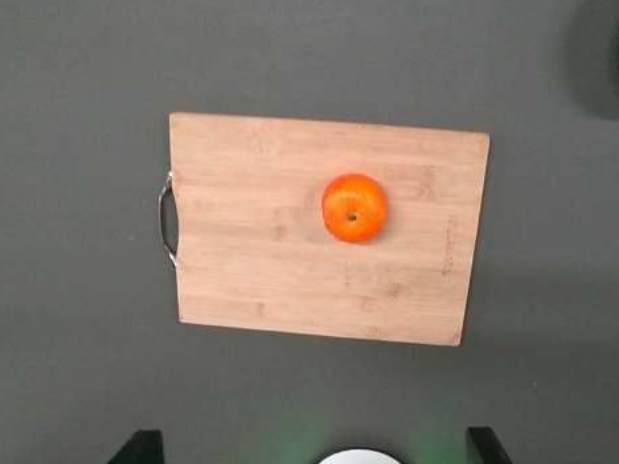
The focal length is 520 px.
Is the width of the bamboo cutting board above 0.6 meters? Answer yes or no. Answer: no
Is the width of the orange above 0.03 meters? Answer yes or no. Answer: yes
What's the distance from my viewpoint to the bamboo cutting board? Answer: about 0.580 meters
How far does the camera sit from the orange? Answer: about 0.496 meters
